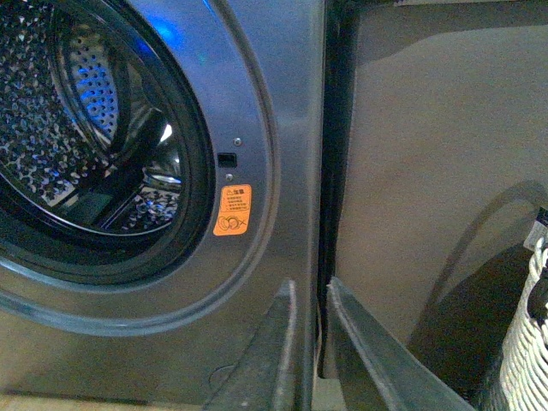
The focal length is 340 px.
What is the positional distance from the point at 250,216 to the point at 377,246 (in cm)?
14.7

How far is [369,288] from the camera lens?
413 millimetres

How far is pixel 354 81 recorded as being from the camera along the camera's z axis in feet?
0.97

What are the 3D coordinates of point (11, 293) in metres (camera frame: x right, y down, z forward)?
(-0.369, 0.117, 0.474)

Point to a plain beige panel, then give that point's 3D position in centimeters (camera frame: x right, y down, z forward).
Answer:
(428, 171), at (14.9, -3.7, 32.9)

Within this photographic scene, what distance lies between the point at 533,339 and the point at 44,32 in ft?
2.87

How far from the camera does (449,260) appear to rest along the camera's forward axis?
14.84 inches

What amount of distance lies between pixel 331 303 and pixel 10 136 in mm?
763

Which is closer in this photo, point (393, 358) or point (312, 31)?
point (393, 358)

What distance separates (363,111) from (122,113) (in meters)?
0.69

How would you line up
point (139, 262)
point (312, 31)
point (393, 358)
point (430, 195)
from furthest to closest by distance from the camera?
point (139, 262) → point (430, 195) → point (312, 31) → point (393, 358)

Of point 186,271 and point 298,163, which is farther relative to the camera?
point 186,271

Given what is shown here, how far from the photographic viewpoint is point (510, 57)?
272 mm

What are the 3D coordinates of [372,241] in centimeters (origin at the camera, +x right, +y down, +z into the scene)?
(10.9, 3.6, 37.9)

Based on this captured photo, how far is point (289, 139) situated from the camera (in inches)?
12.06

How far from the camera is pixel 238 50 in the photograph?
0.895ft

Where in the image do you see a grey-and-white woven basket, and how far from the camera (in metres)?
(527,342), 0.282 metres

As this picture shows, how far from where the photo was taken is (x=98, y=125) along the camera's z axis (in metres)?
0.80

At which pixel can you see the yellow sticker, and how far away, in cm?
(232, 211), 35.3 cm

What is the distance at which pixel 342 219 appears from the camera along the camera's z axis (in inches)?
14.58
